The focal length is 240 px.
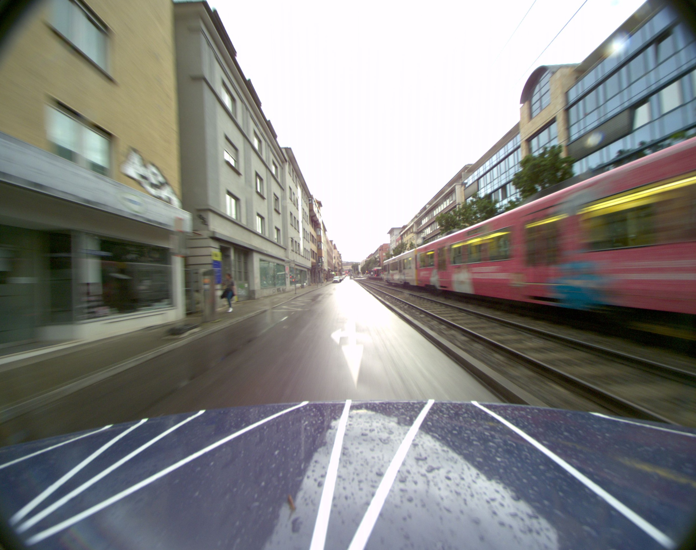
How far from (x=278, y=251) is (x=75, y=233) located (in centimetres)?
1621

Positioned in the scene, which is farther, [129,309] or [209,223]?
[209,223]

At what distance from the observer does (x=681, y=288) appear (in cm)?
389

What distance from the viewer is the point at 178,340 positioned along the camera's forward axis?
19.7 feet

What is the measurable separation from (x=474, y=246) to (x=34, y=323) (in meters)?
13.4

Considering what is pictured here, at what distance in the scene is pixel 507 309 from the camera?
915 centimetres

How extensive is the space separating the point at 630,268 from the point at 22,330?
1256cm

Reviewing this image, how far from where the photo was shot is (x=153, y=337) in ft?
21.8

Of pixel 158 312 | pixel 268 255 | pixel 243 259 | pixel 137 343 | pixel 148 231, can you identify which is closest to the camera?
pixel 137 343

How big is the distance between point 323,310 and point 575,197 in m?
9.50

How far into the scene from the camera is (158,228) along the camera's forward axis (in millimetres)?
7153

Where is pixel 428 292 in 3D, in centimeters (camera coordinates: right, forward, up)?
(589, 1821, -113)

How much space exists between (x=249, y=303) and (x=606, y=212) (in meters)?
14.6

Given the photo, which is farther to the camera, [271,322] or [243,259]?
[243,259]

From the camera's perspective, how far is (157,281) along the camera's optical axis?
8.34m

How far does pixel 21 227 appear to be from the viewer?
4.67m

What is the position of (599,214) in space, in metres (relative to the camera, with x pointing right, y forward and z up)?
(5.27, 5.15, 1.33)

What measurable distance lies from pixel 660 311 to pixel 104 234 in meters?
11.9

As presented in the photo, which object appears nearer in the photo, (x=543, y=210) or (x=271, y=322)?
(x=543, y=210)

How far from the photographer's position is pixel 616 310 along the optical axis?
4.90 metres

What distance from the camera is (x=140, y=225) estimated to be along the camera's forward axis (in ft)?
21.5

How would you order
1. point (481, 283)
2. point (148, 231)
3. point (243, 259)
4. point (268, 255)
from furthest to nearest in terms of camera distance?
point (268, 255)
point (243, 259)
point (481, 283)
point (148, 231)

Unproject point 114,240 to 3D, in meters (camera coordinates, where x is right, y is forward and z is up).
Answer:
(-6.27, 6.53, 1.00)
